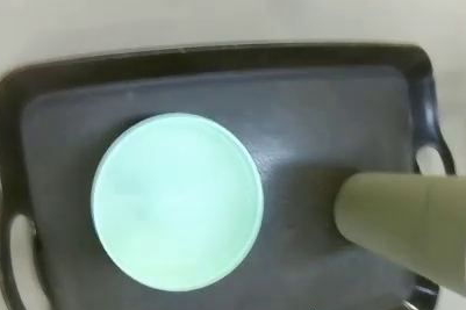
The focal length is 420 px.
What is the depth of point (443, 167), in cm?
42.5
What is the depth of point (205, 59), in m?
0.31
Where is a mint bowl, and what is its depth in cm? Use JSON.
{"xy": [177, 201], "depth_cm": 31.9}
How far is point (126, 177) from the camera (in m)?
0.30
